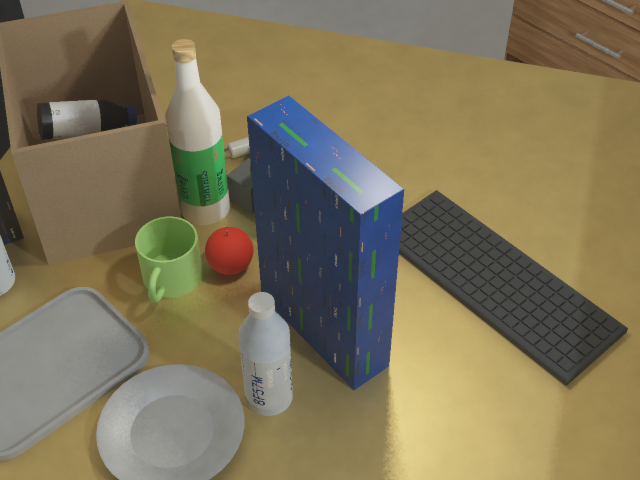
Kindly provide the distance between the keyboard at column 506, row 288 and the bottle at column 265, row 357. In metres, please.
~0.39 meters
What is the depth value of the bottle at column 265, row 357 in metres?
~1.10 meters
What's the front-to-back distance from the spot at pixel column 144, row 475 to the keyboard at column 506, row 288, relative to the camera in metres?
~0.19 meters
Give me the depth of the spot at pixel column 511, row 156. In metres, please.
~1.52 meters
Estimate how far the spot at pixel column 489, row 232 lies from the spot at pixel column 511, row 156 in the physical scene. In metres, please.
~0.19 meters
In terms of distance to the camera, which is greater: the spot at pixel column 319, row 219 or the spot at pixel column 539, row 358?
The spot at pixel column 539, row 358
